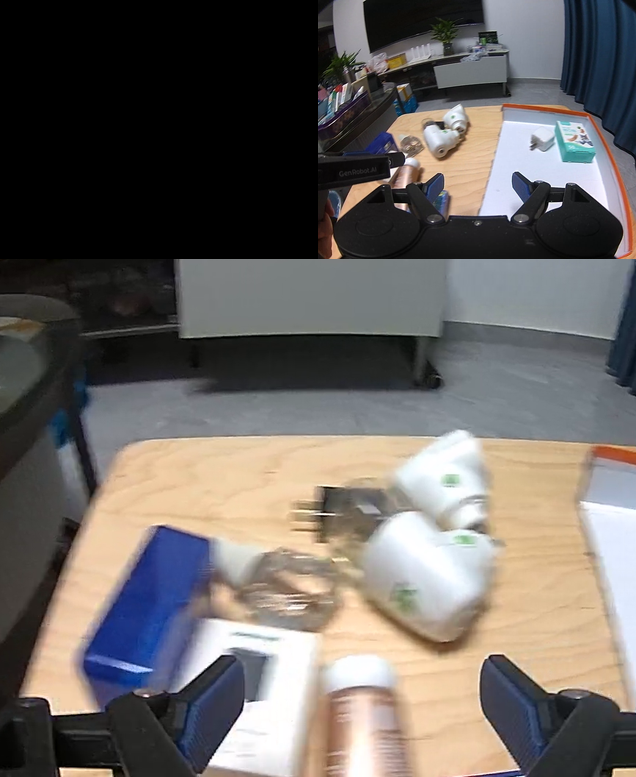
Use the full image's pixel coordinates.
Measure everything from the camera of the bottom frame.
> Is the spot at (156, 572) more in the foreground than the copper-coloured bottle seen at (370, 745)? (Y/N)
N.
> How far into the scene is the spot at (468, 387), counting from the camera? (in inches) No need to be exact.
56 in.
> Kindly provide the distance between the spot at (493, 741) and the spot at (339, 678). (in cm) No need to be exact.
8 cm.
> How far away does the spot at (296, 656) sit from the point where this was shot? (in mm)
231 mm.
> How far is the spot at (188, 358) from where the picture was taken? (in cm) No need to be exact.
152 cm.
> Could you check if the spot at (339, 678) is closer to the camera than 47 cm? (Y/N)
Y.
